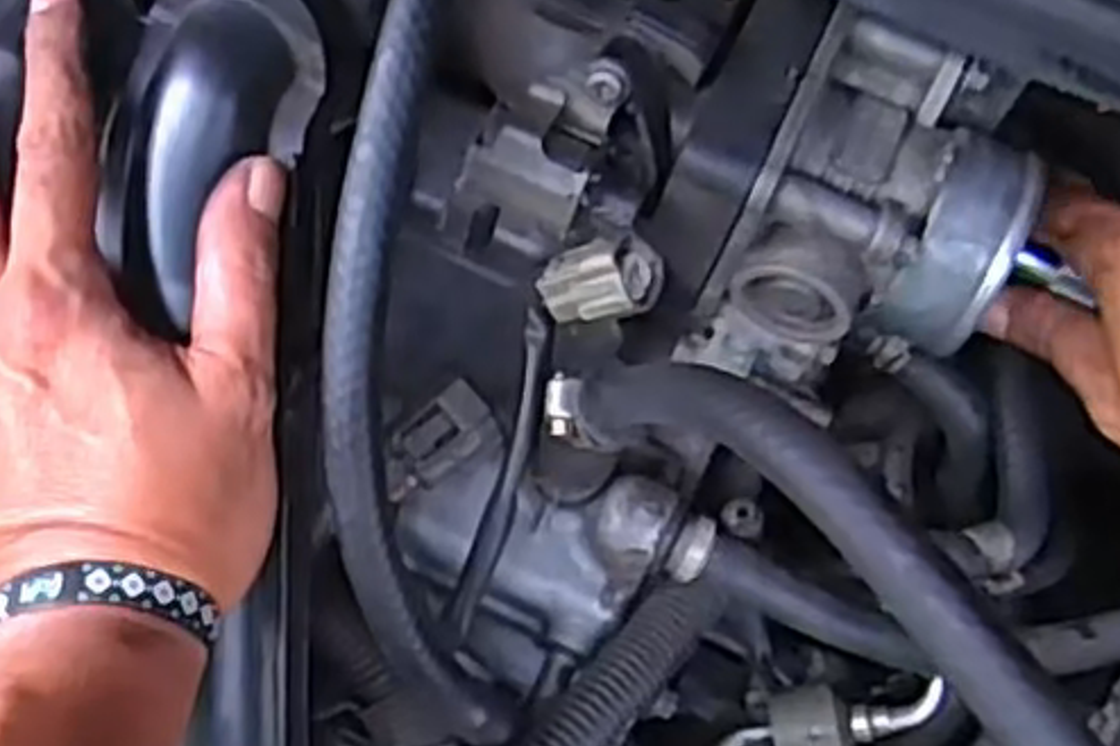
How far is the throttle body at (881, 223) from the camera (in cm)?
39.0
